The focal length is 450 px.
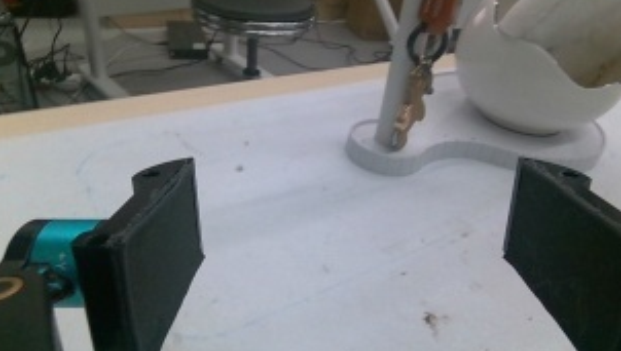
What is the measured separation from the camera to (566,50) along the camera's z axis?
32.0 centimetres

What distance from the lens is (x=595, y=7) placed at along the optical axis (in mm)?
291

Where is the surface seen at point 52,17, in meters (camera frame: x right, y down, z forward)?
(-1.296, -0.795, 2.235)

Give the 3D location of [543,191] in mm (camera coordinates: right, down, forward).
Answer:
(50, 4, 95)

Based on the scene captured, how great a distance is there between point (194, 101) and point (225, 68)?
1678 millimetres

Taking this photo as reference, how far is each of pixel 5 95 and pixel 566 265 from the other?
159.3cm

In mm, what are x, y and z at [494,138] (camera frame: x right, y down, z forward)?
(146, -29, 352)

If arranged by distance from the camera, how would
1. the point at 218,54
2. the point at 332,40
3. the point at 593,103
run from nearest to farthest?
the point at 593,103
the point at 218,54
the point at 332,40

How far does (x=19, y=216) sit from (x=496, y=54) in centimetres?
32.8

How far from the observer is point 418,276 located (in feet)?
0.775

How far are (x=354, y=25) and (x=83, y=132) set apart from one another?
262.3 cm

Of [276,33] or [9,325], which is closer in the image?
[9,325]

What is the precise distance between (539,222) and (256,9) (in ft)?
3.412

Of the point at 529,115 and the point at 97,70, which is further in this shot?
the point at 97,70

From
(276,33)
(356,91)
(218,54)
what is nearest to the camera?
(356,91)

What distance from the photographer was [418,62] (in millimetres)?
289

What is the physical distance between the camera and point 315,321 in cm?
20.4

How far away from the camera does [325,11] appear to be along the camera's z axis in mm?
2836

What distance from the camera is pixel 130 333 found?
2.88 inches

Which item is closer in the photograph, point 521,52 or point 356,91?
point 521,52

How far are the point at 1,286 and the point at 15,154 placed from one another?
0.855ft

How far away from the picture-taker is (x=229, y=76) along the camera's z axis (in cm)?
191.8

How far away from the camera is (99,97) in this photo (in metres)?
1.575
